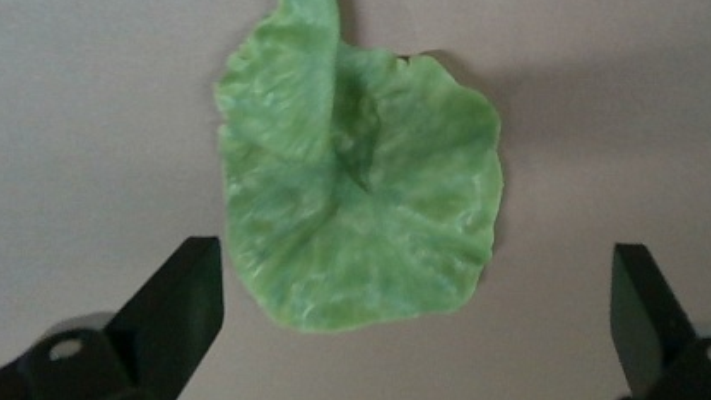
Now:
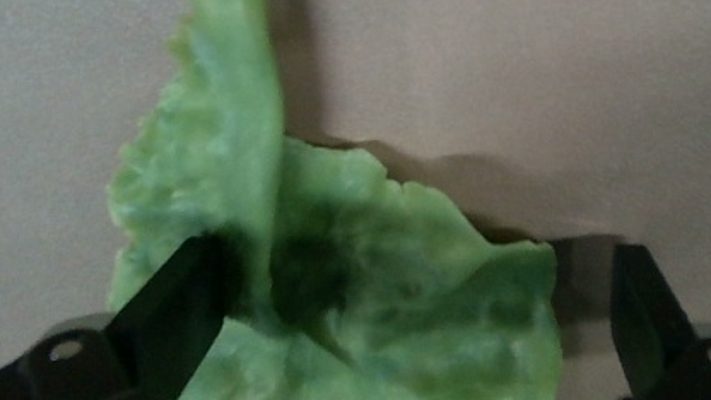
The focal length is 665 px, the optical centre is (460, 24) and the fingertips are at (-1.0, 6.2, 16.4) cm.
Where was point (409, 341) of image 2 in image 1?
[409, 177]
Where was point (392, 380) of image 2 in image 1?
[398, 203]
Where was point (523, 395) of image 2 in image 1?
[480, 205]
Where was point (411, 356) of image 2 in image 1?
[410, 187]
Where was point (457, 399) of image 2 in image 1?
[439, 210]
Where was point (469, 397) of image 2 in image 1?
[446, 209]
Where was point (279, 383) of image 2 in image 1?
[324, 204]
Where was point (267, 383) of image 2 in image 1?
[317, 204]
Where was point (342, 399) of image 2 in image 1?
[364, 217]
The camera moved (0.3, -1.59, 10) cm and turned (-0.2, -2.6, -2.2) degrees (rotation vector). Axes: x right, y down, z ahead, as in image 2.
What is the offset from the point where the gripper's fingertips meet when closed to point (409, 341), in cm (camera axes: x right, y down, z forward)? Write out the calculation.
Same point in image 1: (409, 177)
Lens distortion: small
With the camera's turn undone = (409, 177) rotated by (0.2, 2.6, 2.2) degrees = (434, 173)
Parallax in y = 173 - 341 = -168 px
Pixels from centre = 173 - 24 = 149 px
Depth = (focal length * move down - pixels from centre * move ahead) / parallax = (665 * (-1.59) - 149 * 10) / (-168) = (-1057.35 - 1490) / (-168) = -2547.35 / (-168) = 15.2 cm
Right of the camera = (x - centre x) * depth / focal length = (409 - 460) * 15.2 / 665 = -1.2 cm
Down from the camera = (y - centre y) * depth / focal length = (341 - 24) * 15.2 / 665 = 7.2 cm
Offset = (right, down, depth) - fingertips = (-1.2, 7.2, 15.2) - (-1.0, 6.2, 16.4) = (-0.2, 1.0, -1.2) cm
Is that point where the fingertips would close? yes
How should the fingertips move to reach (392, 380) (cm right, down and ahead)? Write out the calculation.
Same point in image 1: (398, 203)
Lens distortion: small
With the camera's turn undone = (398, 203) rotated by (0.2, 2.6, 2.2) degrees = (422, 198)
Parallax in y = 198 - 380 = -182 px
Pixels from centre = 198 - 24 = 174 px
Depth = (focal length * move down - pixels from centre * move ahead) / parallax = (665 * (-1.59) - 174 * 10) / (-182) = (-1057.35 - 1740) / (-182) = -2797.35 / (-182) = 15.4 cm
Right of the camera = (x - centre x) * depth / focal length = (392 - 460) * 15.4 / 665 = -1.6 cm
Down from the camera = (y - centre y) * depth / focal length = (380 - 24) * 15.4 / 665 = 8.2 cm
Offset = (right, down, depth) - fingertips = (-1.6, 8.2, 15.4) - (-1.0, 6.2, 16.4) = (-0.6, 2.0, -1.0) cm
Is that point where the fingertips would close? no
